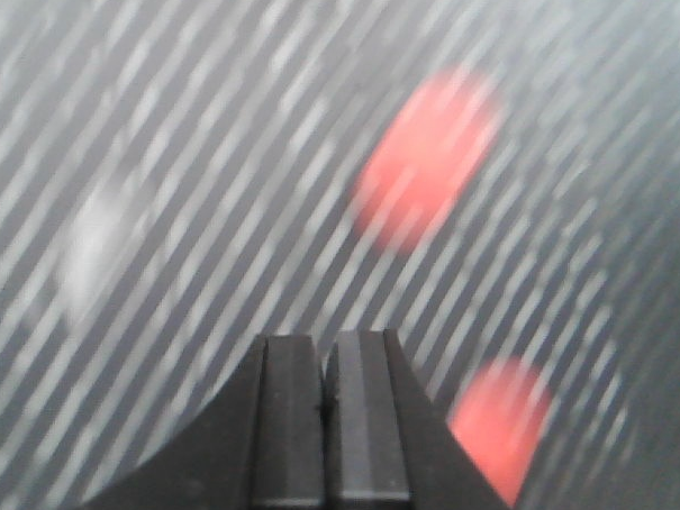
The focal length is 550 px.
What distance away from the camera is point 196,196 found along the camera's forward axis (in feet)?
0.68

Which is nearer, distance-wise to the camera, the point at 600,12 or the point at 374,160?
the point at 374,160

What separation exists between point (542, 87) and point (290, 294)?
0.14m

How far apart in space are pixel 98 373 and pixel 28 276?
4.2cm

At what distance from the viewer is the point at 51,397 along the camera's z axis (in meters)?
0.20

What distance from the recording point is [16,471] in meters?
0.20

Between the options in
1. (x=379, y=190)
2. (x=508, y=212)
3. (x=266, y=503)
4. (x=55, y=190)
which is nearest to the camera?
(x=266, y=503)

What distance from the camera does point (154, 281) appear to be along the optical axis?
20.6cm

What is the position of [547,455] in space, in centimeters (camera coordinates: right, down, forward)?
(9.2, 8.8, 25.3)

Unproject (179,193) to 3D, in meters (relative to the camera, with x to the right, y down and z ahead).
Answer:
(-0.060, -0.023, 0.205)

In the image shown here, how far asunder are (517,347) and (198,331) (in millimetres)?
137

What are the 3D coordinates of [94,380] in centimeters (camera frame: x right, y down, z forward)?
(-8.9, 4.5, 20.2)

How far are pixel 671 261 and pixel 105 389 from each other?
0.25 m

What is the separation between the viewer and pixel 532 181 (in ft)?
0.80

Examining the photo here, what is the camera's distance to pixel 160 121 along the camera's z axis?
201 millimetres

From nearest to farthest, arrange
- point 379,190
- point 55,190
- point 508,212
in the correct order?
point 55,190 → point 379,190 → point 508,212

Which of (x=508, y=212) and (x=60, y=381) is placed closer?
(x=60, y=381)

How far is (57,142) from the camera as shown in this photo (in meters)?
0.19

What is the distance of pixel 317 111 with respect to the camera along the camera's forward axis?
0.710 ft

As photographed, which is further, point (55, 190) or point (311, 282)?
point (311, 282)

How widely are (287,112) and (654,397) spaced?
220 mm

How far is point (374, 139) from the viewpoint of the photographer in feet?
0.73

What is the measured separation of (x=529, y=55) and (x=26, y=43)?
0.651 feet
